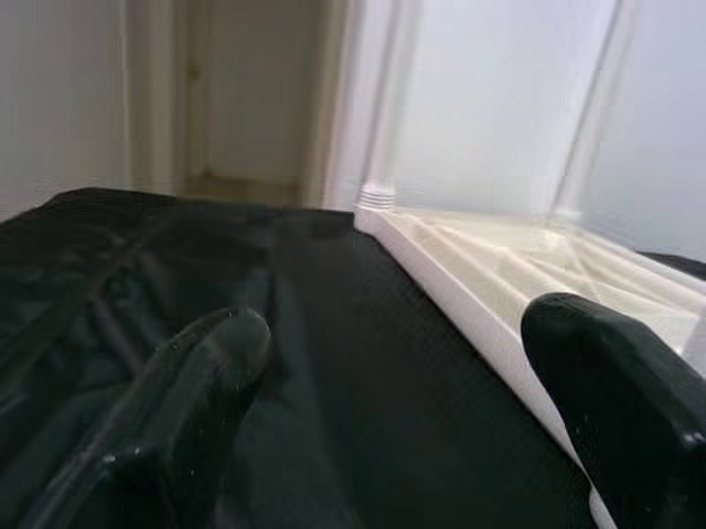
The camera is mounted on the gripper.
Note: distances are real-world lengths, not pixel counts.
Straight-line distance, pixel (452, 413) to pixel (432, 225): 35.7cm.
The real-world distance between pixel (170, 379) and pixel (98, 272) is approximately 35.0cm.
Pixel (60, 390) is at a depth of 22.8cm.
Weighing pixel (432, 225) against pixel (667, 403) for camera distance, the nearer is pixel (667, 403).
